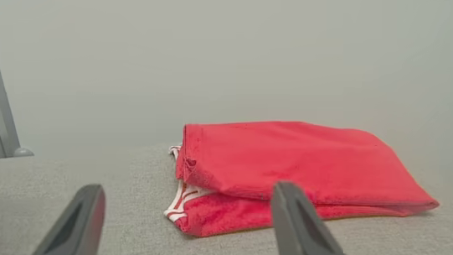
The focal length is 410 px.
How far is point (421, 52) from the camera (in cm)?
73.8
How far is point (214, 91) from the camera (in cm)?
75.9
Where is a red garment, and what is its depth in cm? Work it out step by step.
Pixel: (236, 158)
Opposite edges: (179, 180), (408, 173)
Apparent span = sqrt((408 - 179)^2 + (180 - 173)^2) = 229 px
Real span ≈ 19.9 cm
Distance from the camera = focal length * real span / apparent span = 410 * 19.9 / 229 = 35.6 cm
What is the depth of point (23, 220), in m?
0.342
